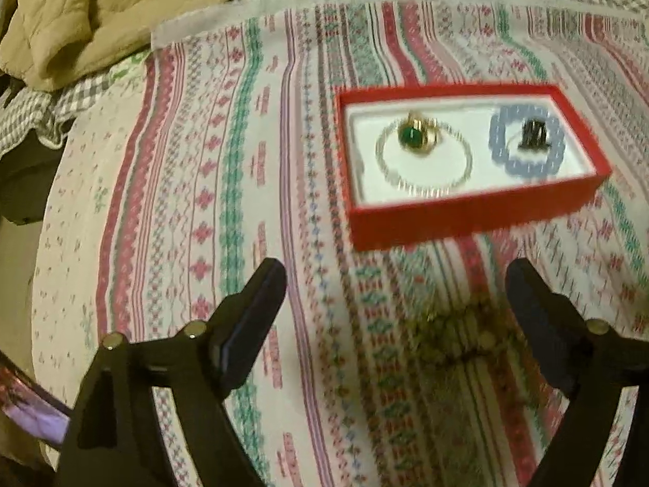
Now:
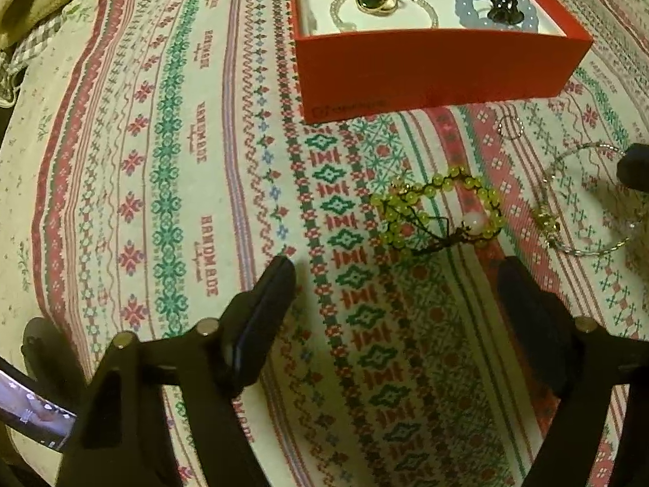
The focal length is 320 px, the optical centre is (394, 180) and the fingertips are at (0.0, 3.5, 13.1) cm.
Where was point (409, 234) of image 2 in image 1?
[434, 352]
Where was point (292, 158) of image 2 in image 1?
[344, 286]
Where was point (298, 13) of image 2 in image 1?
[345, 147]
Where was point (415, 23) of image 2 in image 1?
[451, 166]
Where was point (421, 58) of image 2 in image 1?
[454, 213]
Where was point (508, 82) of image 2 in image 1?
[532, 211]
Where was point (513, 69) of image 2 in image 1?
[536, 206]
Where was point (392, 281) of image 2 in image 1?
[418, 384]
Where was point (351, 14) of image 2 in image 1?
[394, 155]
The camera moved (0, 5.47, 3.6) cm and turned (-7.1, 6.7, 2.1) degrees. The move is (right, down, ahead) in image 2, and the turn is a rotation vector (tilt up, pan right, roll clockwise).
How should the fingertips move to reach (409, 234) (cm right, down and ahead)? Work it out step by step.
Same point in image 1: (434, 352)
Lens distortion: too large to triangulate
Depth ≈ 14.9 cm
Right of the camera = (x - centre x) · depth / focal length = (409 - 394) · 14.9 / 320 = 0.7 cm
Down from the camera = (y - centre y) · depth / focal length = (234 - 180) · 14.9 / 320 = 2.5 cm
From the fingertips = (right, down, depth) - fingertips = (0.7, 2.5, 14.9) - (0.0, 3.5, 13.1) = (0.7, -1.0, 1.8) cm
Between the fingers? no
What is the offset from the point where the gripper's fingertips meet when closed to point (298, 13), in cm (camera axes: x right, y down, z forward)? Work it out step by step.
Same point in image 1: (345, 147)
Lens distortion: too large to triangulate
Depth ≈ 14.3 cm
Right of the camera ≈ -4.9 cm
Down from the camera ≈ -8.6 cm
From the fingertips = (right, down, depth) - fingertips = (-4.9, -8.6, 14.3) - (0.0, 3.5, 13.1) = (-4.9, -12.1, 1.2) cm
Between the fingers? no
